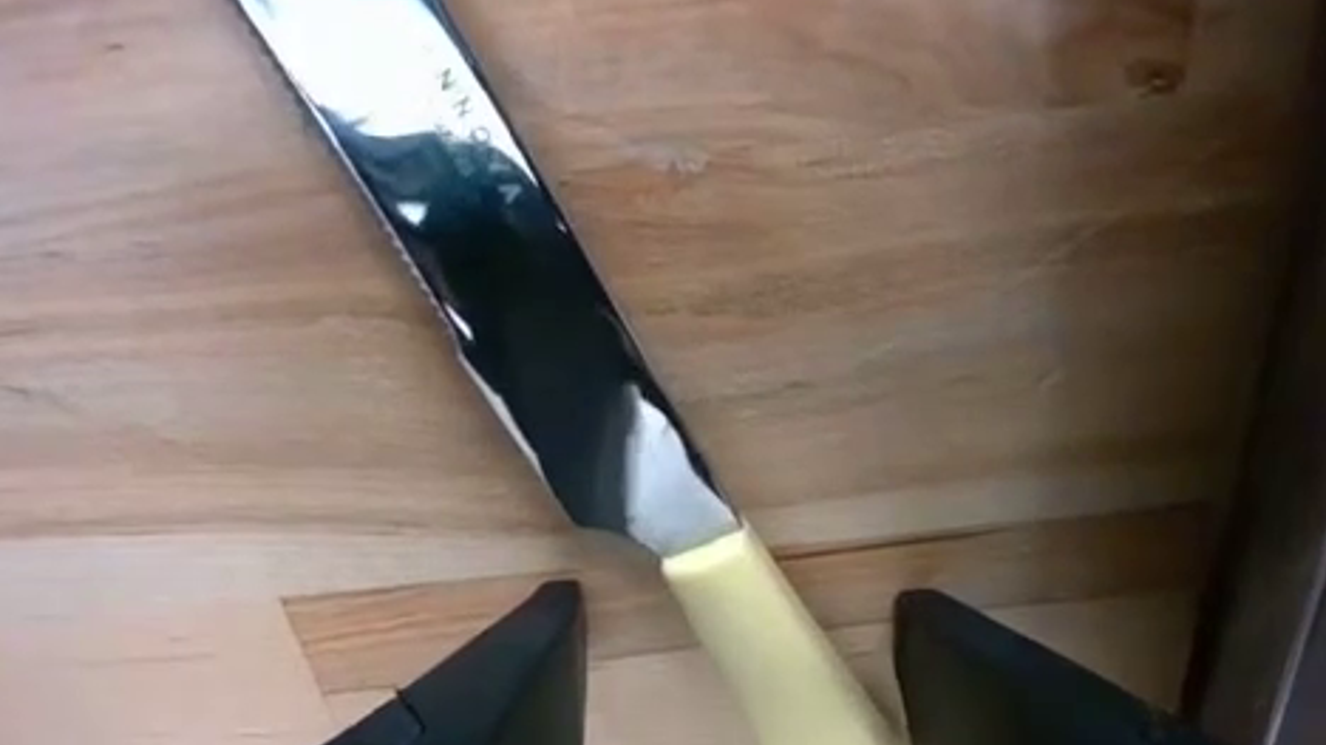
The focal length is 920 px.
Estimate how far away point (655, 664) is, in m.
0.110
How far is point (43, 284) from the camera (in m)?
0.085
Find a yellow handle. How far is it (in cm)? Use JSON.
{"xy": [823, 732], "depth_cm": 10.8}
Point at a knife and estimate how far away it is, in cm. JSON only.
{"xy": [358, 29], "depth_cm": 7.3}
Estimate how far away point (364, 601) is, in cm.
10.5
